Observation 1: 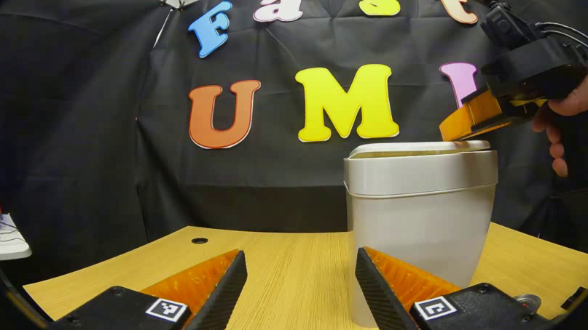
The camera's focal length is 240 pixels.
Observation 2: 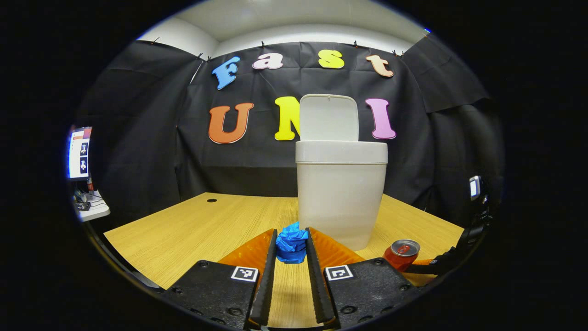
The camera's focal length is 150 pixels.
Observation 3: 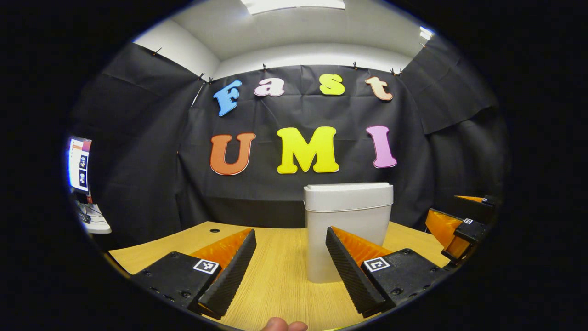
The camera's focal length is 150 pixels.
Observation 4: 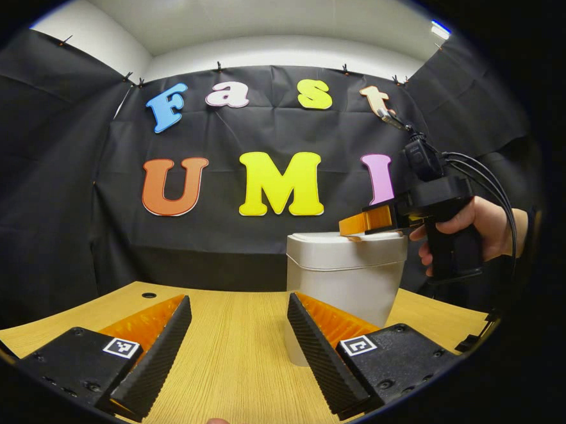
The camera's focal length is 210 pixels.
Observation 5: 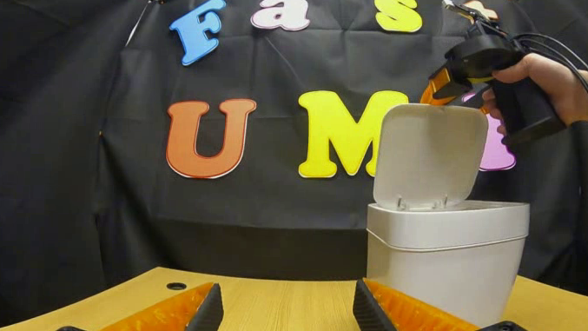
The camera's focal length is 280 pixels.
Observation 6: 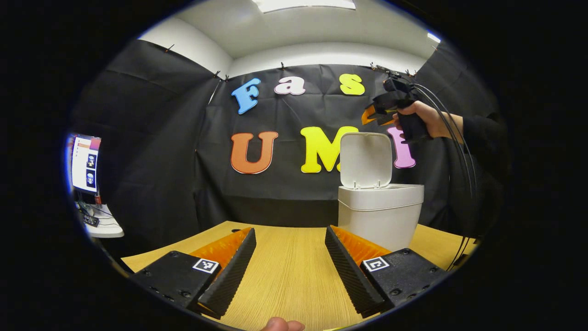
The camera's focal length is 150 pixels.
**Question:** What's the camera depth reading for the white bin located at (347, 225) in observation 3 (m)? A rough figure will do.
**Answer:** 0.25

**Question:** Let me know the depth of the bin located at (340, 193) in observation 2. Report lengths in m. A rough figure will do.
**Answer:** 0.26

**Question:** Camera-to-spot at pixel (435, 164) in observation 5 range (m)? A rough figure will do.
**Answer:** 0.39

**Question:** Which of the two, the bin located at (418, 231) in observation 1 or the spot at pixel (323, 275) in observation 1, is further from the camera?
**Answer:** spot at pixel (323, 275) in observation 1

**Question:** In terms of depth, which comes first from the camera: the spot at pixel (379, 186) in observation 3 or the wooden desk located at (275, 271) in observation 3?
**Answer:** spot at pixel (379, 186) in observation 3

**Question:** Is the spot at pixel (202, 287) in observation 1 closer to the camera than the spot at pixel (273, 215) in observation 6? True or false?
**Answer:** true

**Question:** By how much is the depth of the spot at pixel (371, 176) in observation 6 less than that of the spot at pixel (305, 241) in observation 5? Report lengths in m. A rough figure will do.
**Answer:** 0.31

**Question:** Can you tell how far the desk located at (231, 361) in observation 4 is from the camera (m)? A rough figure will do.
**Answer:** 0.29

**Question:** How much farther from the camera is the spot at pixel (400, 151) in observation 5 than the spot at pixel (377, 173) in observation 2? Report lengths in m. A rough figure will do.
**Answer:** 0.14

